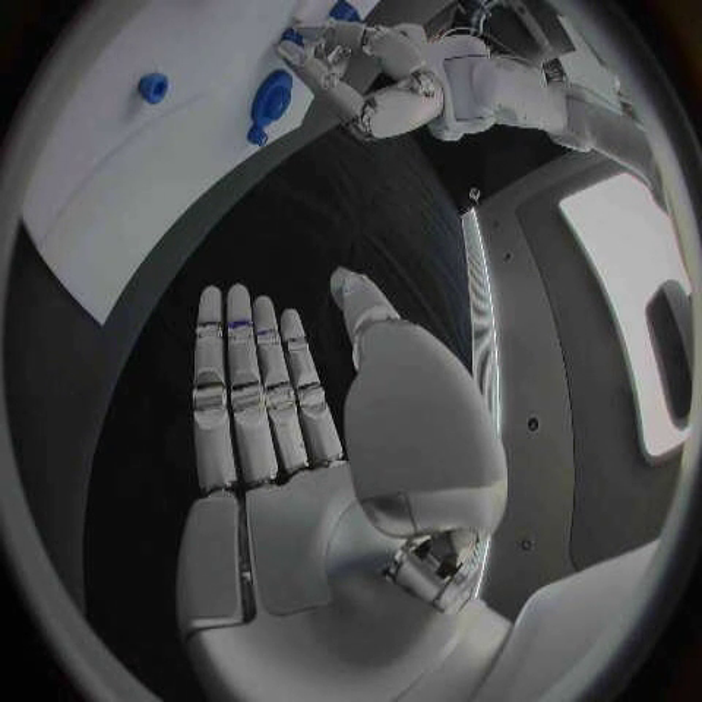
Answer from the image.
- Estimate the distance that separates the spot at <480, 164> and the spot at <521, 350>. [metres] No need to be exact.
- I get 2.05 m.
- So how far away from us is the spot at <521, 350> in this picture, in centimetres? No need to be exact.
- 119 cm from the camera.
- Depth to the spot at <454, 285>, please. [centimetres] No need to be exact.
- Approximately 164 cm.
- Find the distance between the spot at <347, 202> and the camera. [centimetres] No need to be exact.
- I'd estimate 92 cm.
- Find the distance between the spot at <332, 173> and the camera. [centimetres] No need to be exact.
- The spot at <332, 173> sits about 86 cm away.
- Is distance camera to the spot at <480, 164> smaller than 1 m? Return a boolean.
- false
